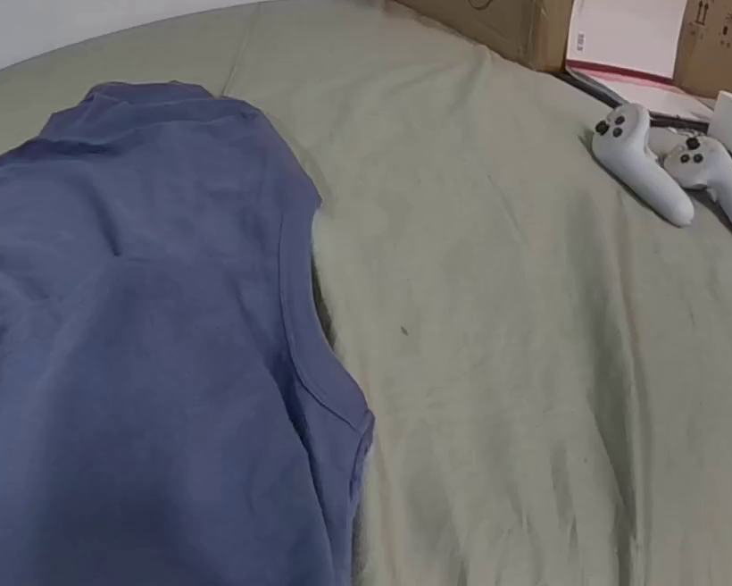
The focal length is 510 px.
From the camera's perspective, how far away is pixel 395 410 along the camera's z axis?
8.64 inches

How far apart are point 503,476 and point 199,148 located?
339mm

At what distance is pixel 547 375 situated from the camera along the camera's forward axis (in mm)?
241

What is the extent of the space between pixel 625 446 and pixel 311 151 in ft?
1.00

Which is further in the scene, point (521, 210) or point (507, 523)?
point (521, 210)

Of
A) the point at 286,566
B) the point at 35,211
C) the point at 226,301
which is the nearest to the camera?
the point at 286,566

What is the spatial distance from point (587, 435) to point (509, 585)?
83mm

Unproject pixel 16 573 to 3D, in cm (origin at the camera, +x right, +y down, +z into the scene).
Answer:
(-13.2, 10.3, 14.0)

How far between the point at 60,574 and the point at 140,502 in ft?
0.14

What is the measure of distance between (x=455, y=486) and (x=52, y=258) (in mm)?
285

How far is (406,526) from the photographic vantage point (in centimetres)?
17.8

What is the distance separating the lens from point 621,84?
0.62 metres

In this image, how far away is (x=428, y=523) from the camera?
0.18 metres

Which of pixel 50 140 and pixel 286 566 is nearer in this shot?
pixel 286 566

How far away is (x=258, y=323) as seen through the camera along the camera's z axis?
0.819 feet

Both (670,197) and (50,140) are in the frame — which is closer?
(670,197)

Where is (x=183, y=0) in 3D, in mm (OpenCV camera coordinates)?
(-343, -650, 951)

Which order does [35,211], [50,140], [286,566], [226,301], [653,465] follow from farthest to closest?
[50,140] > [35,211] > [226,301] > [653,465] > [286,566]

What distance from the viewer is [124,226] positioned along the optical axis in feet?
1.04

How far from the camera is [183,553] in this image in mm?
158

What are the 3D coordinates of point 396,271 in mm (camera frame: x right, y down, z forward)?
(18, -13, 292)

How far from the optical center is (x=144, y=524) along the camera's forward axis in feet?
0.53

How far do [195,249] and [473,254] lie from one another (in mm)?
166
